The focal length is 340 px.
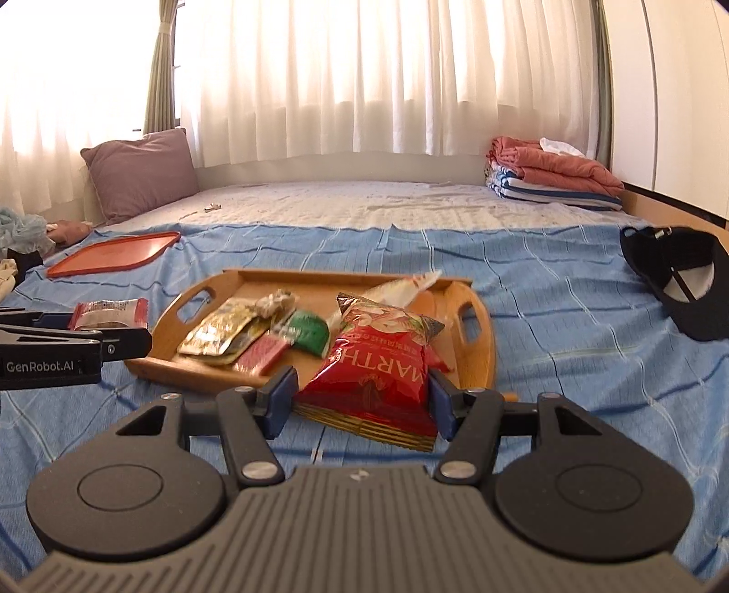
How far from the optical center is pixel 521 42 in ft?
3.844

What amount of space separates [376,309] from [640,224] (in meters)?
1.233

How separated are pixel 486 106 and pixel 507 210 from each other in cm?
72.4

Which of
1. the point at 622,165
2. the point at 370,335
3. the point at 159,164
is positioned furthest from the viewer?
the point at 159,164

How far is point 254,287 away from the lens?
475 millimetres

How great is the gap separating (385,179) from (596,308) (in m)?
1.312

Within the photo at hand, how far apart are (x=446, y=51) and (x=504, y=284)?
1331 mm

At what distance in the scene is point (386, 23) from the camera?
1.214 m

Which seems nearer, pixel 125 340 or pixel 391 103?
pixel 125 340

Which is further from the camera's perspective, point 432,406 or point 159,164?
point 159,164

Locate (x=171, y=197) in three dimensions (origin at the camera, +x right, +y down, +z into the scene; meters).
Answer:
(-0.918, -0.453, 1.422)

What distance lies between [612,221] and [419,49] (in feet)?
3.593

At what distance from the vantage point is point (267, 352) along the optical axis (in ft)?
1.033

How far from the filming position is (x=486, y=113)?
137.7 cm

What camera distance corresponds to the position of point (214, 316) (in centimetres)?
38.3

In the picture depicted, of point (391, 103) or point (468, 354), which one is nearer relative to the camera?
point (468, 354)

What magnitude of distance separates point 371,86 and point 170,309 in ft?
4.690

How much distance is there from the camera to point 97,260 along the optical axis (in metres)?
0.656

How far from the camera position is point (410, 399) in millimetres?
117

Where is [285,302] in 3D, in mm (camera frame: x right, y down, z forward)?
(-92, 14, 411)

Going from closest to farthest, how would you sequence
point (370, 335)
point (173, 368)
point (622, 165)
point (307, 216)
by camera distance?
point (370, 335) → point (173, 368) → point (307, 216) → point (622, 165)

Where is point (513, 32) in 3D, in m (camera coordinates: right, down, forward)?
(0.735, -1.248, 1.163)

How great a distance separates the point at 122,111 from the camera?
1.179 meters
